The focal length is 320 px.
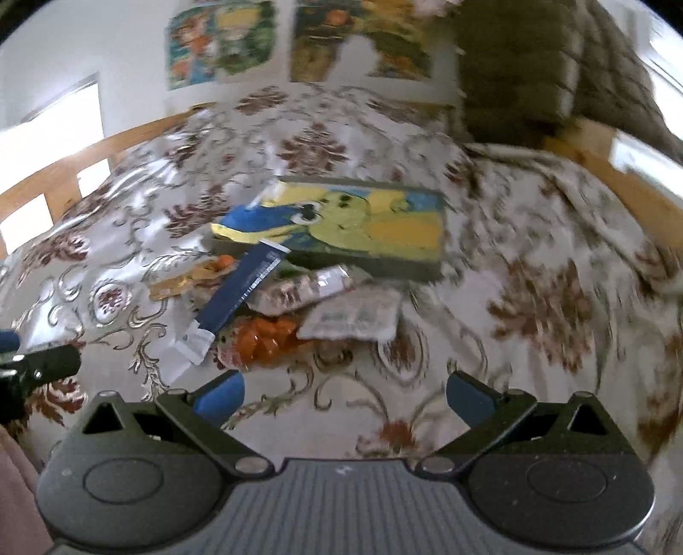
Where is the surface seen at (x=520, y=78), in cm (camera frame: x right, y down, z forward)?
(41.0, -51.4, 52.8)

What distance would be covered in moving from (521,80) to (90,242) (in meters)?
0.939

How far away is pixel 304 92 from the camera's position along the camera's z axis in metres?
0.775

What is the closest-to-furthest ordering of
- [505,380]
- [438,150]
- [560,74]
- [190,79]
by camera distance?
1. [505,380]
2. [560,74]
3. [438,150]
4. [190,79]

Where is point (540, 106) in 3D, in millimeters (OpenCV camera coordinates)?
(414, -404, 490)

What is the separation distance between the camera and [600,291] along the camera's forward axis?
27.2cm

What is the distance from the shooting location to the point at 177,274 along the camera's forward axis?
16.99 inches

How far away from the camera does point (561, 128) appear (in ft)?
1.666

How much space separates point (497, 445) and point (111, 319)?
1.423 ft

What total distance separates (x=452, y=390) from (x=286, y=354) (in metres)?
0.230

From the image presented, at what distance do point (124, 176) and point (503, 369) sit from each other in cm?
78.8

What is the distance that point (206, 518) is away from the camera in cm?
3.8

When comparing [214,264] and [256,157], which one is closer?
[214,264]

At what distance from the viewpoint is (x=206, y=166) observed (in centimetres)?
65.1

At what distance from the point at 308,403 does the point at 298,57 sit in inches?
47.15

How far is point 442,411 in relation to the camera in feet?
0.877

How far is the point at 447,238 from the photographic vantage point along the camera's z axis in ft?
1.652

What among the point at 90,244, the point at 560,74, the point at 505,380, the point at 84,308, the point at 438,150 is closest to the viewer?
the point at 505,380

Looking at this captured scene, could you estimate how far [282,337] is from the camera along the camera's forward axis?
32.2 centimetres

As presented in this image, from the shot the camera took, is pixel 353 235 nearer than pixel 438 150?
Yes

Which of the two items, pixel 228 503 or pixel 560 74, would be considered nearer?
pixel 228 503

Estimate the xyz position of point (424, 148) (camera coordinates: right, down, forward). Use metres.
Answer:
(0.186, -0.352, 0.678)

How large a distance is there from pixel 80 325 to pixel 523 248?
63.8cm
